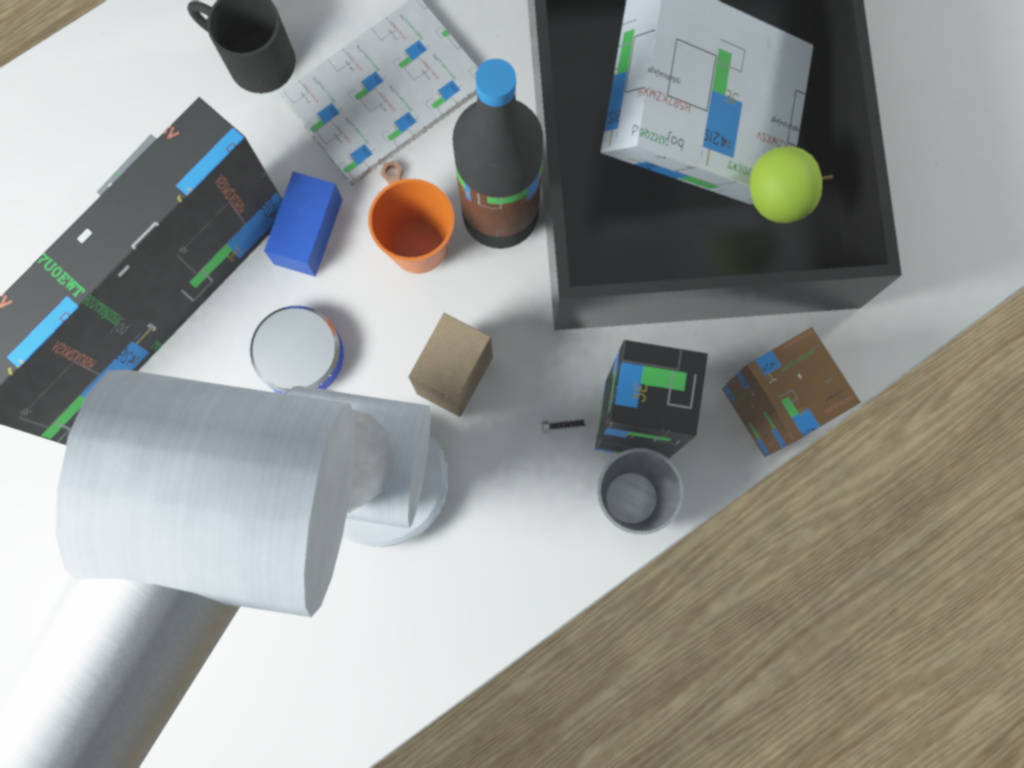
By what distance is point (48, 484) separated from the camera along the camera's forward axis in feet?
3.535

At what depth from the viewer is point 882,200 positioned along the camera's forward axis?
1001mm

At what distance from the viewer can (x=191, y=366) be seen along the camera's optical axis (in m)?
1.097

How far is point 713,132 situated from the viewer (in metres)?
1.025

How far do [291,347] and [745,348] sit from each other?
435 millimetres

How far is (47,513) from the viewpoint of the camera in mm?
1073

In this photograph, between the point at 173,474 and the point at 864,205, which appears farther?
the point at 864,205

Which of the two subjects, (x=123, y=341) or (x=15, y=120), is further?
(x=15, y=120)

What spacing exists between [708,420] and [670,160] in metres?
0.251

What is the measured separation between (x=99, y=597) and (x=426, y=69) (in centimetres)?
76.8

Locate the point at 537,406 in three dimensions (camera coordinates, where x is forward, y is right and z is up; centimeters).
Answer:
(109.0, 2.5, -2.2)

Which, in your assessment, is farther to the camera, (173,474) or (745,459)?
(745,459)

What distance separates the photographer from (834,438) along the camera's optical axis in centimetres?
194.7

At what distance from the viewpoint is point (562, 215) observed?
999 mm

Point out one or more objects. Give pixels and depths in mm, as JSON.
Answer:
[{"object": "mug", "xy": [246, 36], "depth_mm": 1154}, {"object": "bottle", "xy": [498, 160], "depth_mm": 914}]

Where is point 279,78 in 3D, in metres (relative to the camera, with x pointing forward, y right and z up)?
(1.131, -0.232, 0.305)

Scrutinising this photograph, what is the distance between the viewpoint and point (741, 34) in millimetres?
1036

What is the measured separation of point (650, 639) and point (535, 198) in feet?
3.493
